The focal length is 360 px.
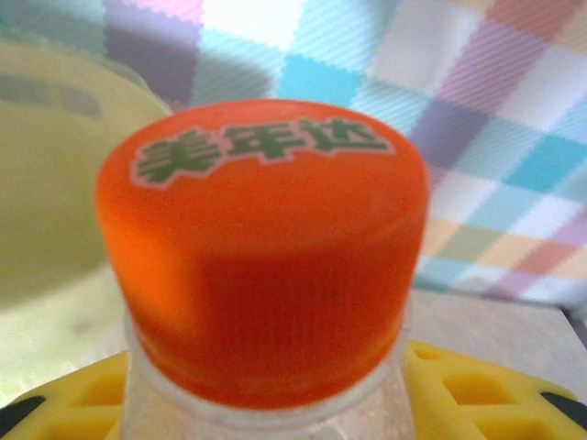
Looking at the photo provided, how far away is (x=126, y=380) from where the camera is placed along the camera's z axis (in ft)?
0.23

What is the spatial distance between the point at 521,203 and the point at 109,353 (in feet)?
1.91

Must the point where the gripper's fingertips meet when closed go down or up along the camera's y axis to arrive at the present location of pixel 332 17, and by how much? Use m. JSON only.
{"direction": "up", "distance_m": 0.232}

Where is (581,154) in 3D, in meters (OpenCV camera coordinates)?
(0.402, -0.091, 0.488)

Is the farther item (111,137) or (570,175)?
(570,175)

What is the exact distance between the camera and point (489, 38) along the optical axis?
1.210 feet

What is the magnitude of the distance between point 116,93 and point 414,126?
331mm

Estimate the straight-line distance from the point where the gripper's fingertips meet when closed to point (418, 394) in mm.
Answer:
35

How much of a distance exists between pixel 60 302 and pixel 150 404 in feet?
0.48

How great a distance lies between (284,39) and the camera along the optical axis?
1.176 feet

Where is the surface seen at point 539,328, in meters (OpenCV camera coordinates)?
(0.503, 0.215, 0.712)

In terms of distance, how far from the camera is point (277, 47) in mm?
363

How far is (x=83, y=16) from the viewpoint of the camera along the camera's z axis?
33.2cm

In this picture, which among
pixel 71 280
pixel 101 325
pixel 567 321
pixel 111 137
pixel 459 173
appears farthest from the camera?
pixel 567 321

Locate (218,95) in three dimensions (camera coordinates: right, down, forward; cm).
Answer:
(-7.7, -13.9, 39.7)

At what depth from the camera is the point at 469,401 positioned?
0.07 m

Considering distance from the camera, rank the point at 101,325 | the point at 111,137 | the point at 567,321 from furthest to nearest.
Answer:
the point at 567,321 → the point at 111,137 → the point at 101,325

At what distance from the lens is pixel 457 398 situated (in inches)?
2.77

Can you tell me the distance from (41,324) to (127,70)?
0.939 ft

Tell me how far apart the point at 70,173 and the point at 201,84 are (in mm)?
166

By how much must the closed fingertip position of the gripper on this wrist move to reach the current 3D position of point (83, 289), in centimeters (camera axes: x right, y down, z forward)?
(-10.4, -0.1, 8.7)

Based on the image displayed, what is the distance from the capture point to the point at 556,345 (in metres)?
0.69

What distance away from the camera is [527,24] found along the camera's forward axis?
361 millimetres

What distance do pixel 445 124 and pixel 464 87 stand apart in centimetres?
4.8

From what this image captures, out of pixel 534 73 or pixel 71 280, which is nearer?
pixel 71 280

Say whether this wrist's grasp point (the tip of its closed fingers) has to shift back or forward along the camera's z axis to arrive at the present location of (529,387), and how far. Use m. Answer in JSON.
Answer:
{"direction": "back", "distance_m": 0.028}

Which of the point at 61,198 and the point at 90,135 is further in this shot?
the point at 61,198
